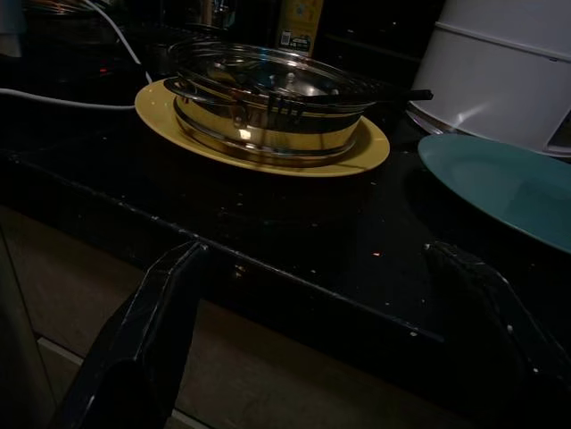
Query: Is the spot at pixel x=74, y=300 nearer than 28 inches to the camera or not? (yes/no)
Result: yes
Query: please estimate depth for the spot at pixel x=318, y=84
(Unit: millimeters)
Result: 336 millimeters
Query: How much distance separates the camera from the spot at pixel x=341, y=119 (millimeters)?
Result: 257 millimeters
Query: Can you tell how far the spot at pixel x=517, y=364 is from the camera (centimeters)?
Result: 6.5 centimeters
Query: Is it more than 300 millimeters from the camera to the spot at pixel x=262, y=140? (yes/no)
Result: no
